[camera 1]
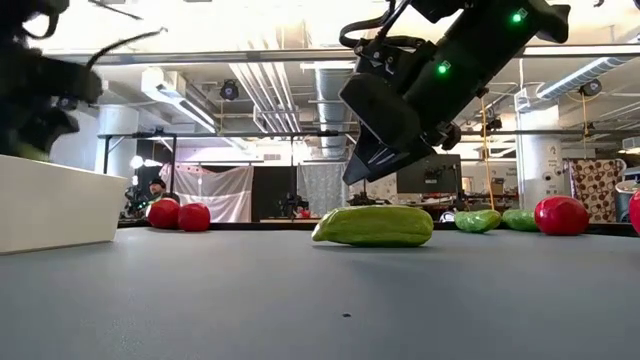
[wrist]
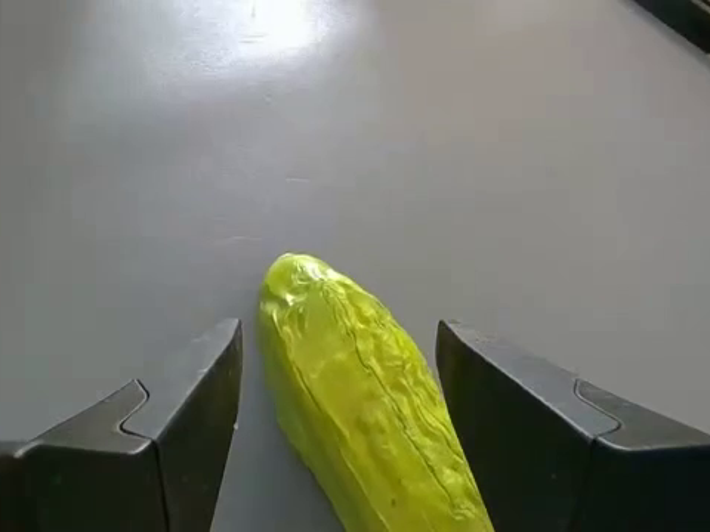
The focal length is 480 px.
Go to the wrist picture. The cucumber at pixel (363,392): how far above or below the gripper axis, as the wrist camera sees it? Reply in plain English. Offset is 0.9 inches down.
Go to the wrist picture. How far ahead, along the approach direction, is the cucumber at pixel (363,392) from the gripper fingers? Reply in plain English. 0.7 inches in the pointing direction.
